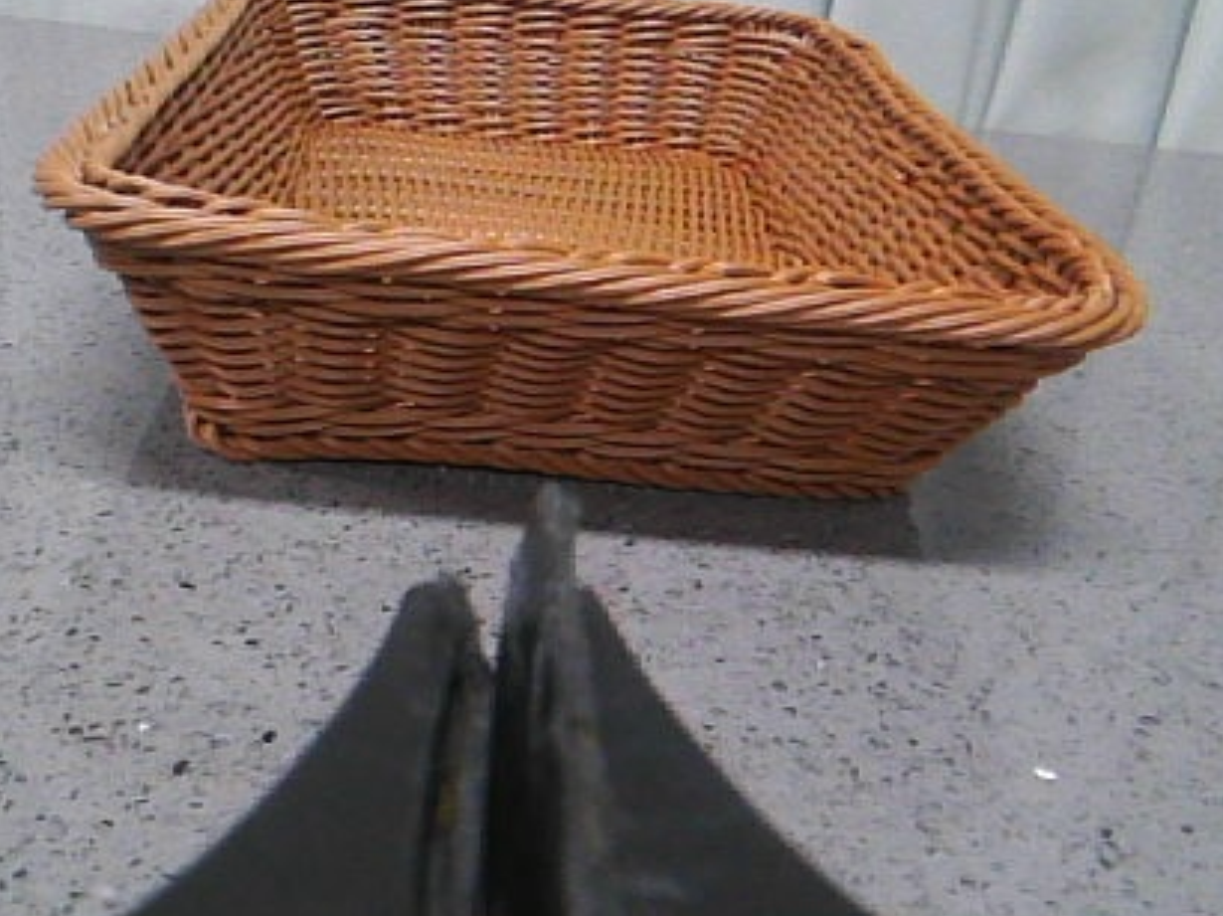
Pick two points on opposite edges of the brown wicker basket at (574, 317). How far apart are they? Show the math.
Physical span ≈ 23.9 cm
Opposite edges: (38, 196), (1128, 270)
Span in the image = sqrt((1128 - 38)^2 + (270 - 196)^2) = 1093 px
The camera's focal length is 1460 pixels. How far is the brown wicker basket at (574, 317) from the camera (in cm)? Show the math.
Depth = focal length * physical span / span in the image = 1460 * 23.9 / 1093 = 31.9 cm
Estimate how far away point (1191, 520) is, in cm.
37.2
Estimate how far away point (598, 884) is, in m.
0.070
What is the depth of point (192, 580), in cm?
29.3
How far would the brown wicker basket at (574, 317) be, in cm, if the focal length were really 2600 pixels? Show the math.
Depth = focal length * physical span / span in the image = 2600 * 23.9 / 1093 = 56.9 cm
